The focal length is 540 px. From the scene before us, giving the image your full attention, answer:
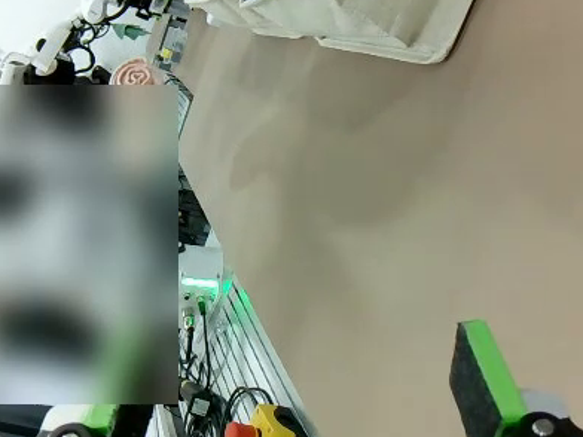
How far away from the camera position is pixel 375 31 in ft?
1.318

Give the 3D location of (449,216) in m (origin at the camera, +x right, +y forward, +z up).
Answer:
(0.111, 0.370, 0.001)

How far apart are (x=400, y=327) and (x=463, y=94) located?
0.594 feet

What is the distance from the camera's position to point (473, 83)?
0.379m

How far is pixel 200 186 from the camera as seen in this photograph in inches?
38.87

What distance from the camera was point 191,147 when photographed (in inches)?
44.79

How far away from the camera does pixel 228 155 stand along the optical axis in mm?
876

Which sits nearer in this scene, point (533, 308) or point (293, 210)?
point (533, 308)

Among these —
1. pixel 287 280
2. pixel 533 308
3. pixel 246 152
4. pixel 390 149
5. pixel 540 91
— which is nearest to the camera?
pixel 533 308

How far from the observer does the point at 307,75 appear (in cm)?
67.0

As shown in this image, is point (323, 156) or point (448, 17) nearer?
point (448, 17)

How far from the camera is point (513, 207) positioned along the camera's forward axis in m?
0.318

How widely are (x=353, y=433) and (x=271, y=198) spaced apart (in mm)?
335

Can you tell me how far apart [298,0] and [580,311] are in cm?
32.2

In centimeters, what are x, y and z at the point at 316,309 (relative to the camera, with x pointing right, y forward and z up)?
(2.3, 50.4, -8.6)

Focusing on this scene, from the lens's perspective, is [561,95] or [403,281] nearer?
[561,95]

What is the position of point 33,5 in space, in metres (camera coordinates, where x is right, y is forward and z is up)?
(-2.646, 4.787, 2.151)

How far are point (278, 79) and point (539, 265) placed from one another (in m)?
0.542

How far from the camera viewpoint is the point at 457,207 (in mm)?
366

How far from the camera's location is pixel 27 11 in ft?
15.678

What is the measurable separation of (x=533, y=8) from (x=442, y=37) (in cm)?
8.5

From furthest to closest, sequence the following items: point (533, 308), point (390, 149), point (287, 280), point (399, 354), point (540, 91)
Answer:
point (287, 280) > point (390, 149) > point (399, 354) > point (540, 91) > point (533, 308)

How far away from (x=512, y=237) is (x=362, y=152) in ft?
0.697
